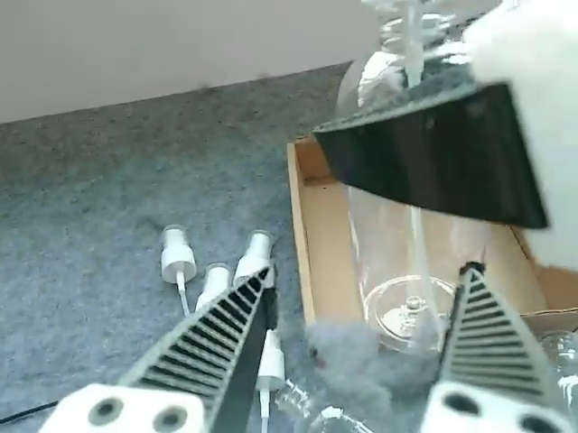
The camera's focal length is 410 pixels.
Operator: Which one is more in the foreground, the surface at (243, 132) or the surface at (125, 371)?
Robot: the surface at (125, 371)
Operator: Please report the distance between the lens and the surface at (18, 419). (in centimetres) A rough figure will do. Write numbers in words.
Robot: twenty-three centimetres
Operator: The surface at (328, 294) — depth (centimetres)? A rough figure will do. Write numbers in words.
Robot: twenty-six centimetres
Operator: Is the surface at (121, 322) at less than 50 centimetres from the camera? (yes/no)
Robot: yes
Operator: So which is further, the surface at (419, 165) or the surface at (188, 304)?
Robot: the surface at (188, 304)
